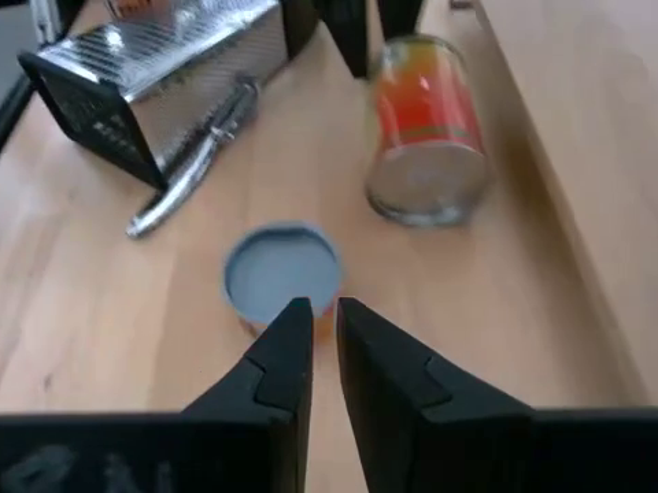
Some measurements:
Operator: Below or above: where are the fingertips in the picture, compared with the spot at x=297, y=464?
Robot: above
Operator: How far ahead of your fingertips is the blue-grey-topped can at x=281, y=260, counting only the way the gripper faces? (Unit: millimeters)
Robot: 130 millimeters
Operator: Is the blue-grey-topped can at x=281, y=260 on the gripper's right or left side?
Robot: left
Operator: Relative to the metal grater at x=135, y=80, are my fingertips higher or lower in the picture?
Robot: lower
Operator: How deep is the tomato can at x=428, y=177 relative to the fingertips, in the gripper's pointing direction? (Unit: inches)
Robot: 5.8 inches
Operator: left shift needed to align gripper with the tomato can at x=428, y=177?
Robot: no
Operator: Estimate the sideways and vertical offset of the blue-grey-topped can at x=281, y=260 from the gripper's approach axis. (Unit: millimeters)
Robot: left: 14 millimeters and down: 37 millimeters
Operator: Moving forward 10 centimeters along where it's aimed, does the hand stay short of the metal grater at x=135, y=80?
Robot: yes
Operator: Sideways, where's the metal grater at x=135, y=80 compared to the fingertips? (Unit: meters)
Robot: left: 0.110 meters
